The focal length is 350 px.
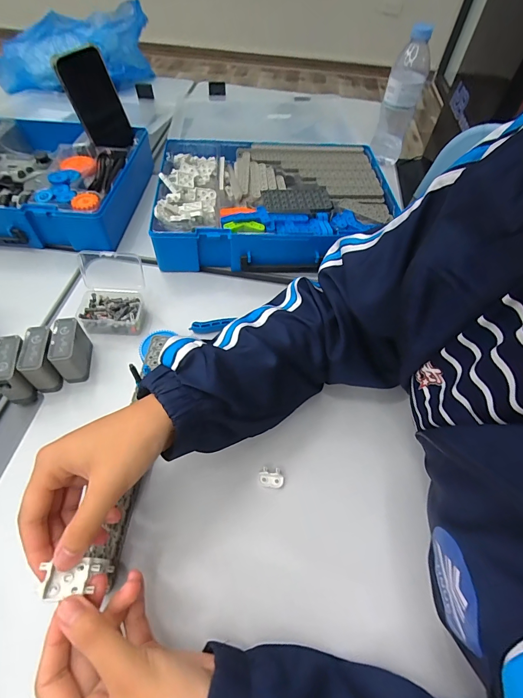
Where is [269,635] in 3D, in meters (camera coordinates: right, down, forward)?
(0.007, 0.232, 0.280)

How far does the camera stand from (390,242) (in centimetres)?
30.9

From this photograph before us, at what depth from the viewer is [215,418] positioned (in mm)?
284

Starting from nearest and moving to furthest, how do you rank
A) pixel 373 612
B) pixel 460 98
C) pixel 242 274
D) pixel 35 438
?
pixel 373 612, pixel 35 438, pixel 242 274, pixel 460 98

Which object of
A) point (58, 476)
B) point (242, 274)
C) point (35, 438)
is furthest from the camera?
point (242, 274)

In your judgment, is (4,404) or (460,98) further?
(460,98)

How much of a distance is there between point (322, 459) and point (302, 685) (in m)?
0.173

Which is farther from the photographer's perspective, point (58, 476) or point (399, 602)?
point (399, 602)

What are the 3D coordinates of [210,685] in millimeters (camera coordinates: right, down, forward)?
(-29, 194, 199)

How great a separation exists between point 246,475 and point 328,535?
9.3 centimetres

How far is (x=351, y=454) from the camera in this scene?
360mm

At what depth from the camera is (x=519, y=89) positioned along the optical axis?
1142 millimetres

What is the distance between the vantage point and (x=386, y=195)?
53.4 centimetres

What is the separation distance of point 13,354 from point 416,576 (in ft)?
1.449

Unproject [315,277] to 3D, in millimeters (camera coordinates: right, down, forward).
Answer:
(79, -105, 508)

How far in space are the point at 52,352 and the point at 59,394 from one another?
5.4 centimetres

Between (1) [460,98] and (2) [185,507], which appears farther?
(1) [460,98]

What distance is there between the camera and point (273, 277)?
1.680ft

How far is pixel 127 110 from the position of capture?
77.5 centimetres

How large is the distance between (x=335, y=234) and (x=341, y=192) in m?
0.106

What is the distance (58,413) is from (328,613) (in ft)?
1.074

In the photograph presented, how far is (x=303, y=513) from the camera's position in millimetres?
333

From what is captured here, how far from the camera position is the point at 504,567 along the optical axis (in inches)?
7.35
